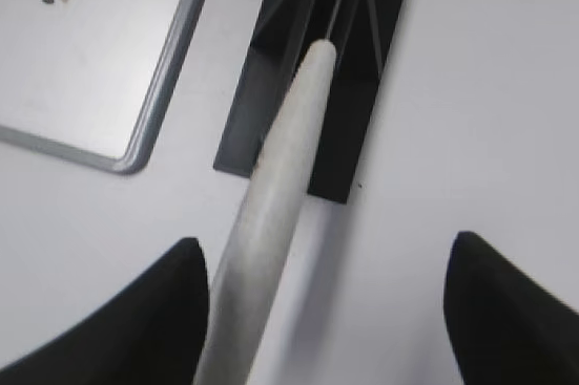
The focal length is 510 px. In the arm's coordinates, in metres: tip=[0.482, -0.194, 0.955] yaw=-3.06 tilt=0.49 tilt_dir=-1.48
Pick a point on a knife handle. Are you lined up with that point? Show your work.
Knife handle: at (265, 253)
Where the gripper would land: (325, 233)
Offset right in the picture ≈ -0.019 m
Offset up in the picture ≈ 0.004 m
Picture right, in the arm's axes = (cos(yaw), sin(yaw)) = (cos(-3.06), sin(-3.06)) = (-0.997, -0.082)
Picture up, in the arm's axes = (-sin(yaw), cos(yaw)) = (0.082, -0.997)
Move = offset right × picture right + offset up × picture up = -0.019 × (-0.997, -0.082) + 0.004 × (0.082, -0.997) = (0.019, -0.002) m
New position = tip + move = (0.482, -0.194) + (0.019, -0.002) = (0.501, -0.196) m
Distance to move = √(0.019² + (-0.002)²) = 0.019 m
Lined up (within 0.02 m)? 0.019 < 0.02, so yes
